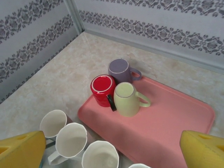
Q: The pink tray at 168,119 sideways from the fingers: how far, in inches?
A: right by 7.0 inches
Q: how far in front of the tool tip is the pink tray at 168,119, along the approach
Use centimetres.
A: 27.2 centimetres
